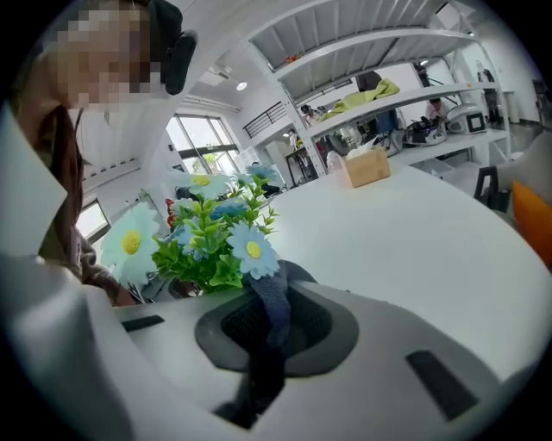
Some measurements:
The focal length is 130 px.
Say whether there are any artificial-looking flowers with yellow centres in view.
Yes, there are.

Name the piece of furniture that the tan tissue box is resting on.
The white table.

Guess how far point (230,166) is from the lens. Report lengths in metres.
5.55

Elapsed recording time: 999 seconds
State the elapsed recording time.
The elapsed recording time is 999 seconds.

Find which of point (247,98) and the point at (367,167) lies farther from the camera.
point (247,98)

What is the depth value of point (391,152) (metres)?
0.67

Distance of point (166,158) from the lens (metres)?
2.74

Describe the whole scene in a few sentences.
A bright indoor workspace is seen through a fisheye lens, with pale blue flowers and green leaves close to the camera beside a white table. A tan box with white tissue sits on the table, and tall white metal shelves holding assorted items stand behind it. A person with a blurred face leans in at the upper left, and windows let in daylight in the background.

